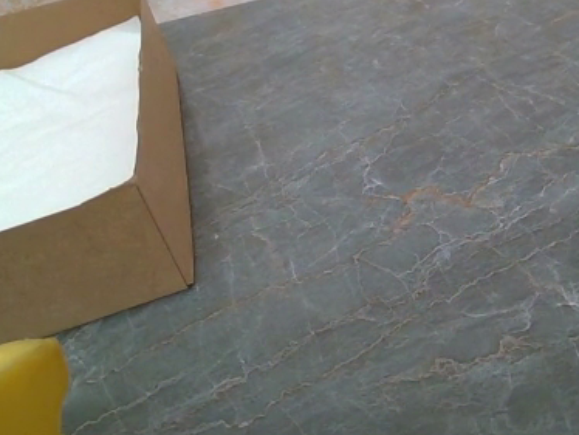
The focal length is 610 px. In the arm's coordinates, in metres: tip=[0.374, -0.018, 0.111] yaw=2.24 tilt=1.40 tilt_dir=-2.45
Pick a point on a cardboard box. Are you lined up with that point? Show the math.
Cardboard box: pixel (42, 197)
Going straight down, the gripper lands: below the image
Gap right in the image ≈ -0.153 m
Gap up in the image ≈ 0.140 m
Image right, in the arm's axes = (cos(yaw), sin(yaw)) = (cos(2.24), sin(2.24)) = (-0.620, 0.784)
Image up, in the arm's axes = (-sin(yaw), cos(yaw)) = (-0.784, -0.620)
Move = gap right × image right + gap up × image up = -0.153 × (-0.620, 0.784) + 0.140 × (-0.784, -0.620) = (-0.015, -0.207) m
New position = tip + move = (0.374, -0.018) + (-0.015, -0.207) = (0.359, -0.225) m
Distance to move = √((-0.015)² + (-0.207)²) = 0.208 m
Lined up (within 0.02 m)? 0.208 ≥ 0.02, so no
